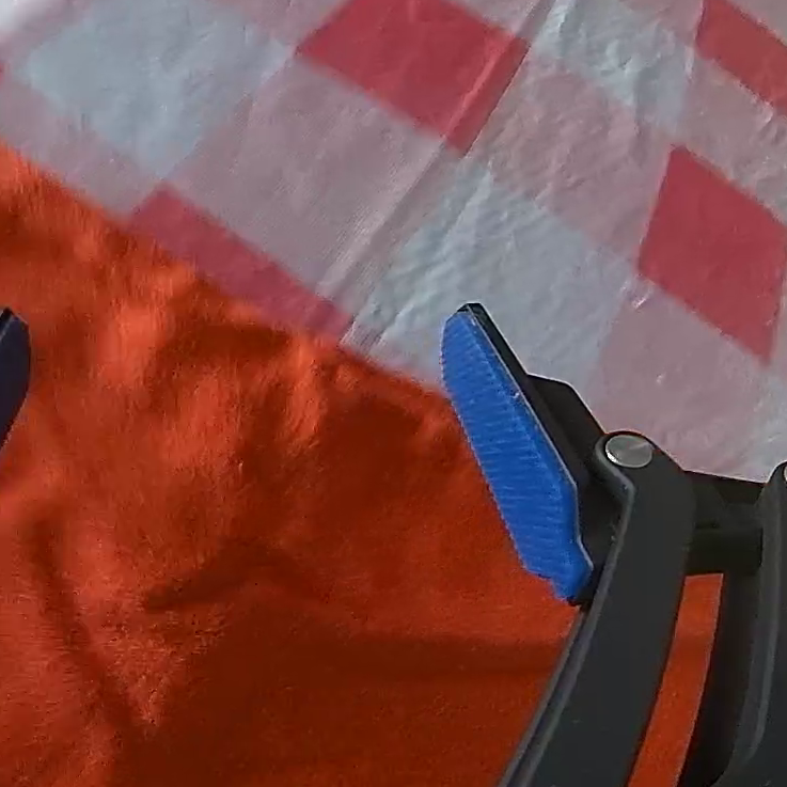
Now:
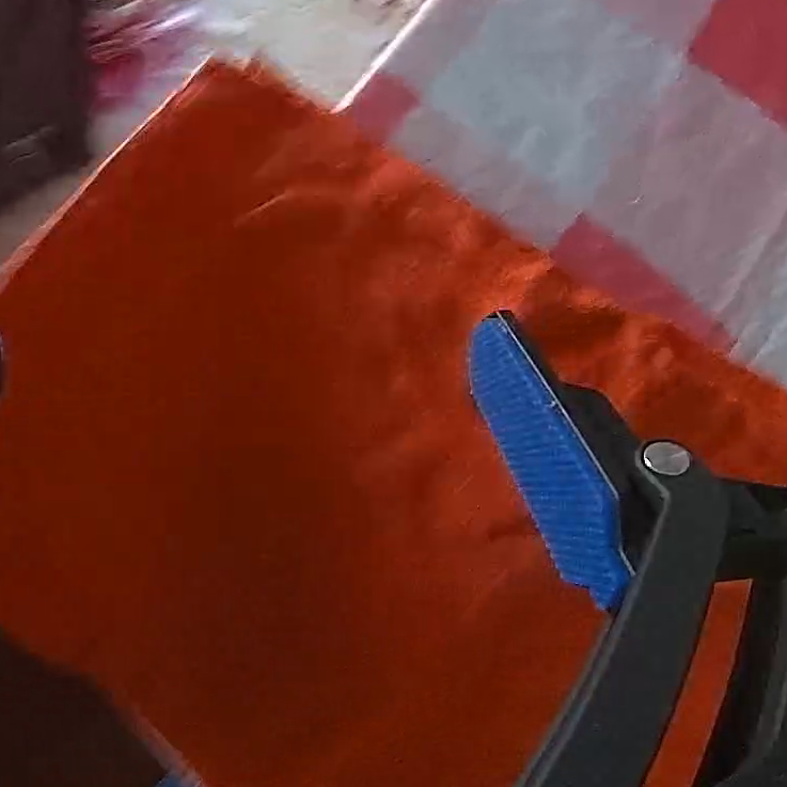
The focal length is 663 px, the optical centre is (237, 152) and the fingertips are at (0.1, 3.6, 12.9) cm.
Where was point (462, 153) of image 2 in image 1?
[43, 119]
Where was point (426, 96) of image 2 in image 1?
[13, 68]
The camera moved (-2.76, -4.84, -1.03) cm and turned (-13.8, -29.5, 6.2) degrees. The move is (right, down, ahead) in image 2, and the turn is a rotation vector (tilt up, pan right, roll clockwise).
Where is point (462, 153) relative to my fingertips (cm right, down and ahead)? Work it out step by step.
Same point in image 1: (43, 119)
Lens distortion: small
Without the rotation = (43, 119) rotated by (13.8, 29.5, -6.2) degrees = (381, -45)
Shift in y = -45 - 153 = -198 px
Pixels from centre = -45 - 152 = -197 px
Depth = (focal length * move down - pixels from centre * move ahead) / shift = (663 * (-4.84) - (-197) * (-1.03)) / (-198) = (-3208.92 - 202.91) / (-198) = -3411.83 / (-198) = 17.2 cm
Right of the camera: about 6.1 cm
Down from the camera: about 0.0 cm
Offset = (right, down, depth) - fingertips = (6.1, 0.0, 17.2) - (0.1, 3.6, 12.9) = (6.0, -3.6, 4.3) cm
Would closing now pinch that exact spot? no
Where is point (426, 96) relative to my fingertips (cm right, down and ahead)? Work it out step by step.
Same point in image 1: (13, 68)
Lens distortion: small
Without the rotation = (13, 68) rotated by (13.8, 29.5, -6.2) degrees = (345, -92)
Shift in y = -92 - 96 = -188 px
Pixels from centre = -92 - 152 = -244 px
Depth = (focal length * move down - pixels from centre * move ahead) / shift = (663 * (-4.84) - (-244) * (-1.03)) / (-188) = (-3208.92 - 251.32) / (-188) = -3460.24 / (-188) = 18.4 cm
Right of the camera: about 5.4 cm
Down from the camera: about -1.6 cm
Offset = (right, down, depth) - fingertips = (5.4, -1.6, 18.4) - (0.1, 3.6, 12.9) = (5.3, -5.2, 5.5) cm
Would closing now pinch that exact spot? no
